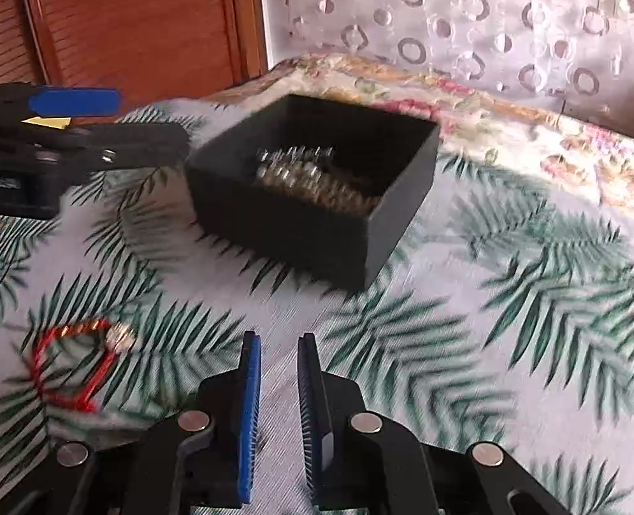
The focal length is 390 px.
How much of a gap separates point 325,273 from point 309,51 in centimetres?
226.2

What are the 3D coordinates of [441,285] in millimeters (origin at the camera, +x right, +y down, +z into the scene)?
(74, 17, 224)

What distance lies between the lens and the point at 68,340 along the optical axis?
0.657ft

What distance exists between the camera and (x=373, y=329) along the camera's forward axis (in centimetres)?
20.5

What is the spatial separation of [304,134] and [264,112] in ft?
0.144

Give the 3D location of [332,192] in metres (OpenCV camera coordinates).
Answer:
(0.011, -0.044, 0.266)

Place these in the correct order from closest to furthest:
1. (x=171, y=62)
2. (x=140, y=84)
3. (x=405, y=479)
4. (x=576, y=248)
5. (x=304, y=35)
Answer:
(x=405, y=479) → (x=576, y=248) → (x=140, y=84) → (x=171, y=62) → (x=304, y=35)

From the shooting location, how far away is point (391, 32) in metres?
1.834

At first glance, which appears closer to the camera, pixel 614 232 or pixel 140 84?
pixel 614 232

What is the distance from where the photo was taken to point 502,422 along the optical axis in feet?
0.528

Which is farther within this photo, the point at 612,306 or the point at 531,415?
the point at 612,306

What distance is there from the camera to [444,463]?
7.2cm

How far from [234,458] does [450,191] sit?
0.268 m

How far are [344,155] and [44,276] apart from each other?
25.1cm

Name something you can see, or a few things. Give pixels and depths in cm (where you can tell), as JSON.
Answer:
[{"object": "red cord bracelet", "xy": [74, 368]}, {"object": "leaf-print cover", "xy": [568, 329], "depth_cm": 19.4}]

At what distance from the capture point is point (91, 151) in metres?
0.114

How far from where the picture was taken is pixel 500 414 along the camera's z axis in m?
0.164

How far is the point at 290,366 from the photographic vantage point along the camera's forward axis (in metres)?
0.190
